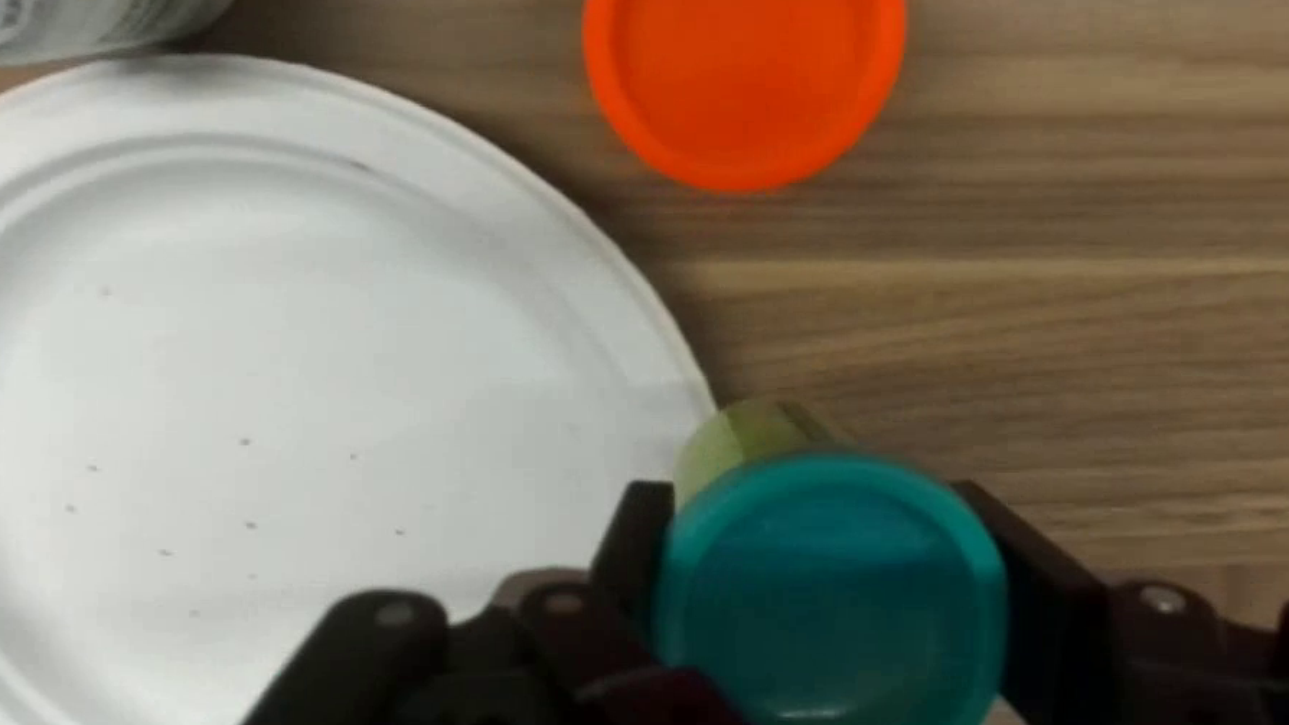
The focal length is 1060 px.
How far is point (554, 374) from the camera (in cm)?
24.9
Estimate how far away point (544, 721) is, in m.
0.116
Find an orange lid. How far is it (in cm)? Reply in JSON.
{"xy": [747, 26], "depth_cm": 17.1}
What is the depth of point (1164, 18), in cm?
21.6
